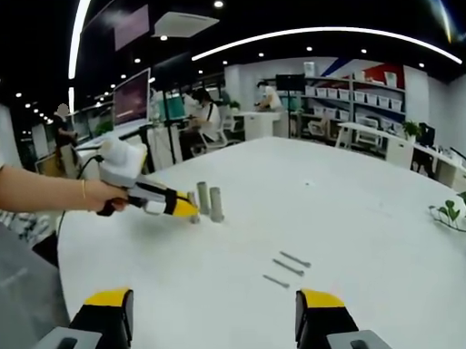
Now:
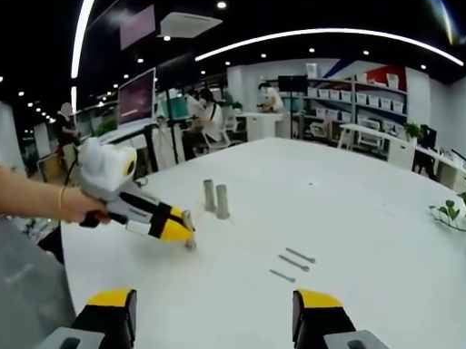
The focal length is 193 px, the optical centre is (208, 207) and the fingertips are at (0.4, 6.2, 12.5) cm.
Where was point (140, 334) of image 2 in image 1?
[137, 333]
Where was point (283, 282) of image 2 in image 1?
[277, 287]
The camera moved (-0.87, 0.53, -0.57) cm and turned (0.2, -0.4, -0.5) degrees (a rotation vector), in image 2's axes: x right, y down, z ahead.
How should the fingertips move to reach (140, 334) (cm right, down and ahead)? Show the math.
Same point in image 1: (137, 333)
Lens distortion: too large to triangulate
Estimated depth: about 17.8 cm
Right of the camera: about -7.9 cm
Down from the camera: about 14.6 cm
Offset = (right, down, depth) - fingertips = (-7.9, 14.6, 17.8) - (0.4, 6.2, 12.5) = (-8.3, 8.4, 5.3) cm
If I closed now, would that point be between the fingertips? no
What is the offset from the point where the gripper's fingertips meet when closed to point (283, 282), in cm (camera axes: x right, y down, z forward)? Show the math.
Same point in image 1: (277, 287)
Lens distortion: too large to triangulate
Estimated depth: about 22.7 cm
Right of the camera: about 9.9 cm
Down from the camera: about 9.8 cm
Offset = (right, down, depth) - fingertips = (9.9, 9.8, 22.7) - (0.4, 6.2, 12.5) = (9.5, 3.6, 10.2) cm
If I closed now, would that point be between the fingertips? no
